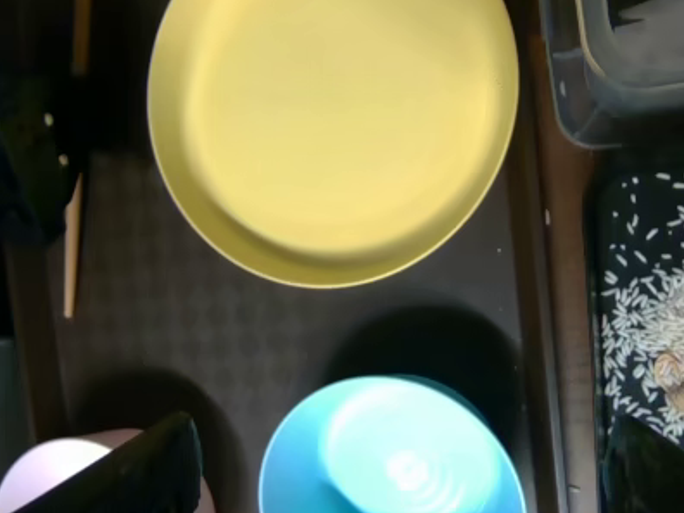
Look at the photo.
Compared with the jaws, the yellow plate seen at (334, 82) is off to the left.
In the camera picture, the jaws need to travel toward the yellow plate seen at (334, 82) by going up.
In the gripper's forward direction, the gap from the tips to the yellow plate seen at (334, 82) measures twenty-two centimetres.
